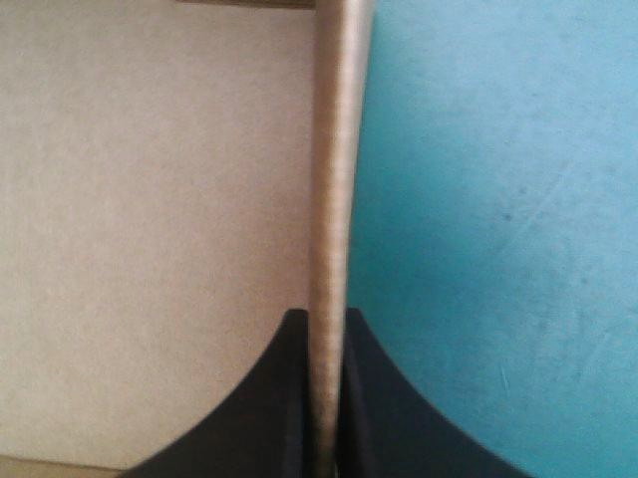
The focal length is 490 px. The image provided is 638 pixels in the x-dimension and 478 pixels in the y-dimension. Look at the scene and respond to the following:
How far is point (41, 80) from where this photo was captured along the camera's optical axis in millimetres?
163

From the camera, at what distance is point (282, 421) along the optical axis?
73 mm

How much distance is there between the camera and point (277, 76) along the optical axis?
154 mm

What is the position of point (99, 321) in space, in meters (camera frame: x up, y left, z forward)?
(-0.038, 0.079, 0.180)

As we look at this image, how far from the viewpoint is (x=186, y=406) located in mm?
182

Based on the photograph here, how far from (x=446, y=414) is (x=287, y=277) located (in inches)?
2.92

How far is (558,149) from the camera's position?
15.6cm

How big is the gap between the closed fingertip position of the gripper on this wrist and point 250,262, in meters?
0.054

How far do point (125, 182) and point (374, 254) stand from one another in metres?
0.088

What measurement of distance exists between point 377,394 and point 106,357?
0.444 ft

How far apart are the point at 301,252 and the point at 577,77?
102mm

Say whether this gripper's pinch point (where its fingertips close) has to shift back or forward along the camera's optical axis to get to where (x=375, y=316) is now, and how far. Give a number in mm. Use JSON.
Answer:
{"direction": "forward", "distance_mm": 51}

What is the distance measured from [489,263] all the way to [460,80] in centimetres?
6.1

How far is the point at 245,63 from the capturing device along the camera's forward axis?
0.154m

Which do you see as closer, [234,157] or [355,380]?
[355,380]

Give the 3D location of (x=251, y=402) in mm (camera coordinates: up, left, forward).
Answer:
(-30, 10, 78)

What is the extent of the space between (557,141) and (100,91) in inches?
5.78

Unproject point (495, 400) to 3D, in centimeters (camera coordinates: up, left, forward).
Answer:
(-6.4, -6.1, 17.1)

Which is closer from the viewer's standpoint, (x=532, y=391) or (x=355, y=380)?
(x=355, y=380)

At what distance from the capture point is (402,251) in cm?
16.9

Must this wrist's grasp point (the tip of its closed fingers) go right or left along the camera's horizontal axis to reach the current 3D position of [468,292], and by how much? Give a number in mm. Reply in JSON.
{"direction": "right", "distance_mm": 49}

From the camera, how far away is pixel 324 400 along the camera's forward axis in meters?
0.095

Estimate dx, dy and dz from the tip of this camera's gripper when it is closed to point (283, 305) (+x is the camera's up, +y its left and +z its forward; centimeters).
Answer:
(0.1, 1.3, 4.7)

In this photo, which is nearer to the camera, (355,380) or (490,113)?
(355,380)

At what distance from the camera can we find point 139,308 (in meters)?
0.177
